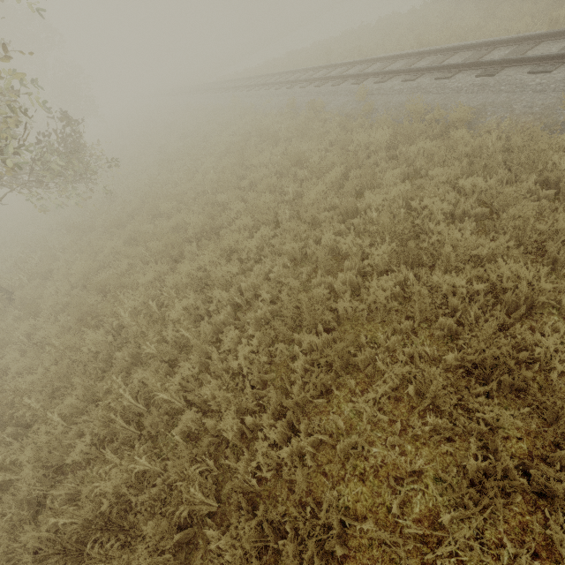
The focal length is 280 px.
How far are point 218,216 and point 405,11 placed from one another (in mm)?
29859

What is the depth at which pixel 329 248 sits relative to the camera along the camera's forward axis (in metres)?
5.65

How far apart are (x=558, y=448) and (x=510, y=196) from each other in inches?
145

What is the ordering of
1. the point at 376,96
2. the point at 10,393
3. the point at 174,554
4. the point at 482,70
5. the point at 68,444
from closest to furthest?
the point at 174,554 < the point at 68,444 < the point at 10,393 < the point at 482,70 < the point at 376,96

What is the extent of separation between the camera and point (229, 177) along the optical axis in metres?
9.54

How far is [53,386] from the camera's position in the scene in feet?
18.2

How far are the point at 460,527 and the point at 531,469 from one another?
868 mm

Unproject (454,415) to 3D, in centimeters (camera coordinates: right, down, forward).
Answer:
(182, 140, 299)

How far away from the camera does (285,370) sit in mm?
4387

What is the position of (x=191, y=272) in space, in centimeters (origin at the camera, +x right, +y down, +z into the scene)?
(-198, -22, 612)

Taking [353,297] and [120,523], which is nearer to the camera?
[120,523]

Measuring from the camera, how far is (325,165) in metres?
7.89

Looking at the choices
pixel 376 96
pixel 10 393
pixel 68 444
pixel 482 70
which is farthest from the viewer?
pixel 376 96

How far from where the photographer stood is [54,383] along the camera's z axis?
539 cm

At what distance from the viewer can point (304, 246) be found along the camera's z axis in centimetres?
606

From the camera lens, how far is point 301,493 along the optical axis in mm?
3240

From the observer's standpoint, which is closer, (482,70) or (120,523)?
(120,523)

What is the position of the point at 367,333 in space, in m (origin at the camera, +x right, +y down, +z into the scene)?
(1.31, 0.78, 4.34)

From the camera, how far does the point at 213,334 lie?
206 inches

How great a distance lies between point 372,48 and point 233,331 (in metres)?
18.4

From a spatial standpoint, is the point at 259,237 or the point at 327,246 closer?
the point at 327,246

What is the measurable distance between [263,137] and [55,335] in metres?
9.68

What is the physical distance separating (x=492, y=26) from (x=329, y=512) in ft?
54.4
